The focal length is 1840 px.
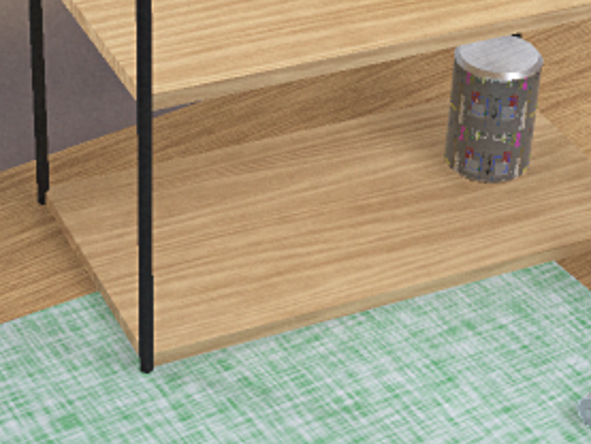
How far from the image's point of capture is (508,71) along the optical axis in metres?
1.52

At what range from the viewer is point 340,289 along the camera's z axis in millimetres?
1451

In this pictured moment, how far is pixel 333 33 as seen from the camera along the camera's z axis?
1.32m

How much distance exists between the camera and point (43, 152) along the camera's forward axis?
59.84 inches

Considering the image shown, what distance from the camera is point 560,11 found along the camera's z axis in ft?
4.49

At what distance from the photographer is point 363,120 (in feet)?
5.43

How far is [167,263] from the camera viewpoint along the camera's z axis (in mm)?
1469
